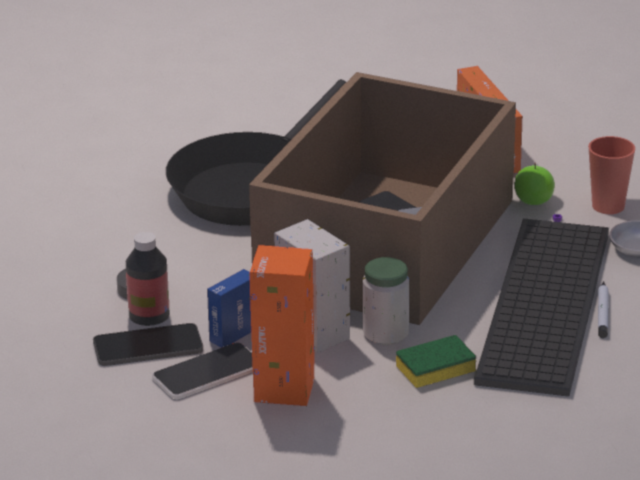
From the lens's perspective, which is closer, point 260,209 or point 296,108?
point 260,209

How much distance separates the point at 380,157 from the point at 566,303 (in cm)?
47.0

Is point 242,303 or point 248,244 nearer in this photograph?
point 242,303

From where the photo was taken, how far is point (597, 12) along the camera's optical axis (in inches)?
162.02

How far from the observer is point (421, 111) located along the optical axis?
138.64 inches

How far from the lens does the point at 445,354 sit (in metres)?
3.140

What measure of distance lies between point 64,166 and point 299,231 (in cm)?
61.7

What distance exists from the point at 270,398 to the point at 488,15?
49.09 inches

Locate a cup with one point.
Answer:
(610, 172)

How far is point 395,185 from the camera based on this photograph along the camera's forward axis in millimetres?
3585

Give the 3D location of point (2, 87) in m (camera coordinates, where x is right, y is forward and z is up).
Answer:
(-0.534, 3.893, 0.256)

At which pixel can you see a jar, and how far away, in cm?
(386, 301), 316.5 cm

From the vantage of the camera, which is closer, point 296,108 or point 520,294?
point 520,294

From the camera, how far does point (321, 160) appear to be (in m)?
3.457

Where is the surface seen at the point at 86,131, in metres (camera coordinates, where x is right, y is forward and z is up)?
(-0.379, 3.755, 0.176)

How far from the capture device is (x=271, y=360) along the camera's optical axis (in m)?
3.054

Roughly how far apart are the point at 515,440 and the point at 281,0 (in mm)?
1391

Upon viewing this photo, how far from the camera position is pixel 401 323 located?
3.193m

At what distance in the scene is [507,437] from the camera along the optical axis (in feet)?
9.903
